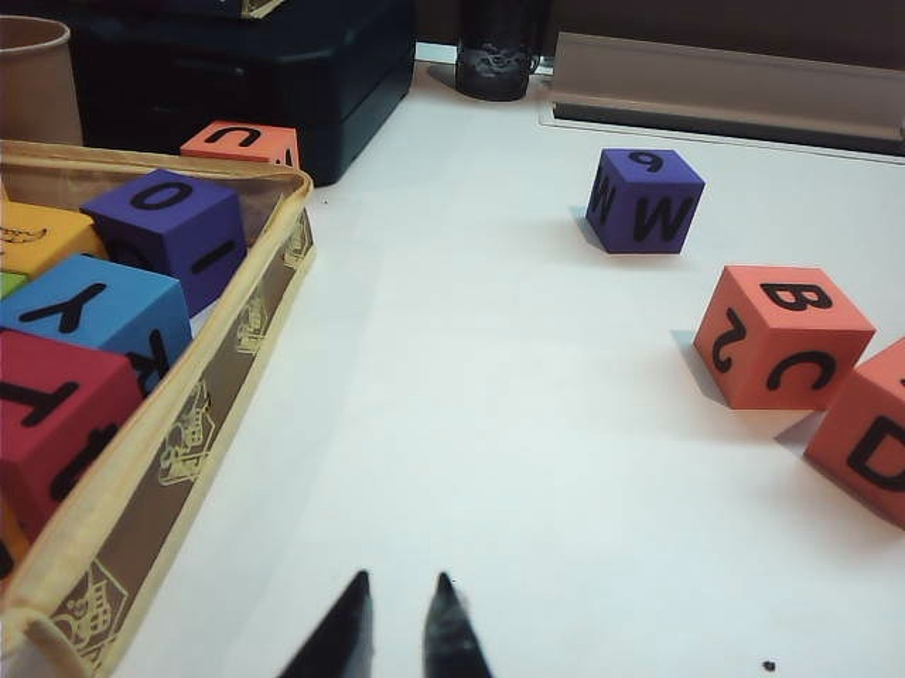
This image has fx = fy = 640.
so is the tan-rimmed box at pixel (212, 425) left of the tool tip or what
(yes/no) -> yes
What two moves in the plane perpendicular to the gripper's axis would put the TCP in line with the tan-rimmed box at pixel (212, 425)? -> 3.6 inches left; 2.9 inches down
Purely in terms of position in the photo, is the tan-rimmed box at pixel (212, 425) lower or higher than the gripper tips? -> higher
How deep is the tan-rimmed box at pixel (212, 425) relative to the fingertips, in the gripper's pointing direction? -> approximately 5.5 inches
